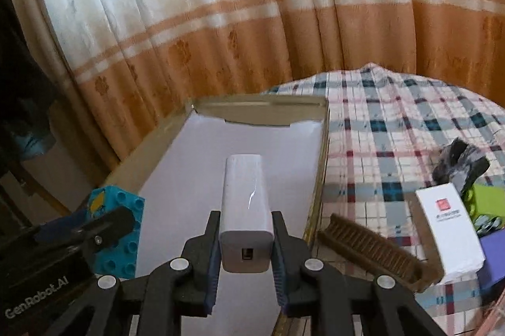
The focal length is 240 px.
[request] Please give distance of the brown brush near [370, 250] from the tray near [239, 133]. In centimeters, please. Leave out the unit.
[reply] 21.0
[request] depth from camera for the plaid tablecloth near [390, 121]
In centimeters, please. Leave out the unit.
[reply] 26.6
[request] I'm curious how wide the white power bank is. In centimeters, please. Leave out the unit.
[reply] 2.1
